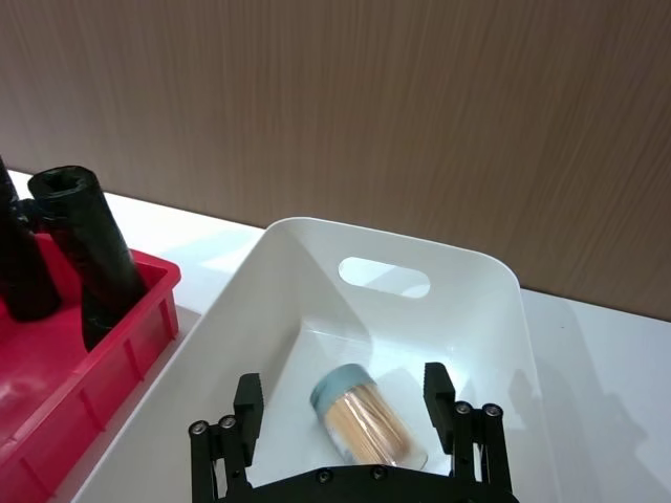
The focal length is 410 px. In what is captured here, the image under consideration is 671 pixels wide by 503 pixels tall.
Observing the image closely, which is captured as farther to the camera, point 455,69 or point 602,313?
point 602,313

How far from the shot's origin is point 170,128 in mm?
486

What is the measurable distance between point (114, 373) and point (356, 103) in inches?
12.56

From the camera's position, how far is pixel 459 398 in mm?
338

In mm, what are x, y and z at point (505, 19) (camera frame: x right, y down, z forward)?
(142, -191, 336)

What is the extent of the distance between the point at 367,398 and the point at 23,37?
0.546 meters

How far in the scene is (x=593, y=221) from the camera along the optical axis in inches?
16.11

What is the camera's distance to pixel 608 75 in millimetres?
337

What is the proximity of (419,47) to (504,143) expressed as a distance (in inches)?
4.70

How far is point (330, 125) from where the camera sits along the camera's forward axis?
1.413 ft

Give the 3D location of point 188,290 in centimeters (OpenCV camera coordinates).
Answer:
(-15.2, 4.1, 43.2)

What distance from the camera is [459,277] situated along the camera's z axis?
0.335 m

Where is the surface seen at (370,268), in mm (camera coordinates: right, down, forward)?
(43, 20, 484)

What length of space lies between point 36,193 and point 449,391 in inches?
10.51

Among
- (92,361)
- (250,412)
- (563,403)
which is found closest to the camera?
(250,412)

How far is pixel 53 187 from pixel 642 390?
506 millimetres

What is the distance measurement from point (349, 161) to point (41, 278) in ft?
1.026

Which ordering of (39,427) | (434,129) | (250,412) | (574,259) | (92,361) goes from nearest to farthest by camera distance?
(250,412), (39,427), (92,361), (434,129), (574,259)

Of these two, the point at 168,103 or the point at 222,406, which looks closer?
the point at 222,406

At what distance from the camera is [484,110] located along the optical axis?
14.96 inches

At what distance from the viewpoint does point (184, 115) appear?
1.548 ft

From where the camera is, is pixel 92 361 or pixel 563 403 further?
pixel 563 403

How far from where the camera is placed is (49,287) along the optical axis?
371 millimetres
